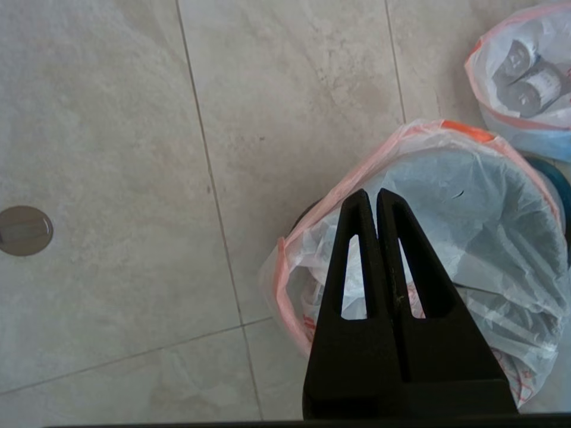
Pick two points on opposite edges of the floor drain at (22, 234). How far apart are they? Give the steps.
Actual size ≈ 6.0 cm
Edges: (22, 205), (22, 255)
Apparent size = 255 - 205 = 50 px
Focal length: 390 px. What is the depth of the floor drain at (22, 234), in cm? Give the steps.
Distance from the camera = focal length · actual size / apparent size = 390 · 6.0 / 50 = 46.8 cm
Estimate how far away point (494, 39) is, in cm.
60.4
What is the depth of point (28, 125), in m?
0.46
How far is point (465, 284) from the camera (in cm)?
41.2
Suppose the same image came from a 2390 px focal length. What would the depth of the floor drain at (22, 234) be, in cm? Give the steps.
Distance from the camera = focal length · actual size / apparent size = 2390 · 6.0 / 50 = 286.8 cm
